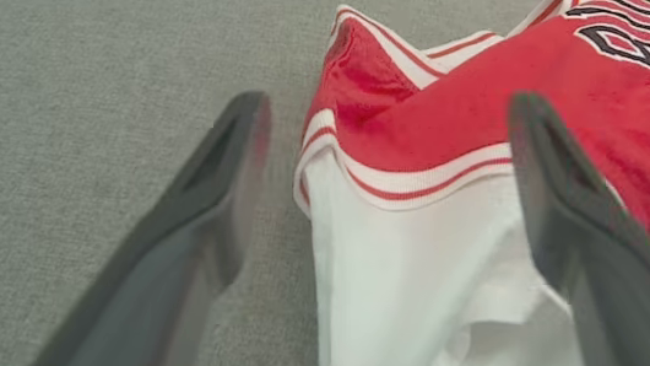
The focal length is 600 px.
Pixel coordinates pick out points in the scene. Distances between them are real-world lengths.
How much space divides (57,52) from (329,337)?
0.205 meters

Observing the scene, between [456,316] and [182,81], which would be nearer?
[456,316]

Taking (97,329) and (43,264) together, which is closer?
(97,329)

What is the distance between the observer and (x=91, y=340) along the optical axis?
64 mm

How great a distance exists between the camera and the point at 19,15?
1.027ft

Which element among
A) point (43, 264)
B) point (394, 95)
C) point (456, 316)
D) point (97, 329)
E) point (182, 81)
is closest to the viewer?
point (97, 329)

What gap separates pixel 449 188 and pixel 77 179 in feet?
0.474

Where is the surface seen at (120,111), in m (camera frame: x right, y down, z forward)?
(-0.090, -0.032, 0.270)

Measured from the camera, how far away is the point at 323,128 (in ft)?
0.636

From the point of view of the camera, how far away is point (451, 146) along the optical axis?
22.4 cm

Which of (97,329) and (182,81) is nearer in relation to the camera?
(97,329)

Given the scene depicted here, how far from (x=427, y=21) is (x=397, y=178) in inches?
6.22

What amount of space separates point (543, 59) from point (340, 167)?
110mm

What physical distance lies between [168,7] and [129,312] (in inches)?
11.45

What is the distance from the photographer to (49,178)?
243mm

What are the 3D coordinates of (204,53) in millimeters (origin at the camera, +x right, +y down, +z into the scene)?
(-61, -66, 303)

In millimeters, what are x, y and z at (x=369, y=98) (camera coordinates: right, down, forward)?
(18, -33, 234)

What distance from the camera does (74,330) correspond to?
0.066m

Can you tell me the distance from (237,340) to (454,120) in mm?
111

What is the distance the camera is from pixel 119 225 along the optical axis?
0.234m

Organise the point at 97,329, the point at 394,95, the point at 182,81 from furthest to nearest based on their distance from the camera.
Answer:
the point at 182,81
the point at 394,95
the point at 97,329

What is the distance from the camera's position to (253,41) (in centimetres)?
31.4

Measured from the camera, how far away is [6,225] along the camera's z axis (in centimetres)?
22.9
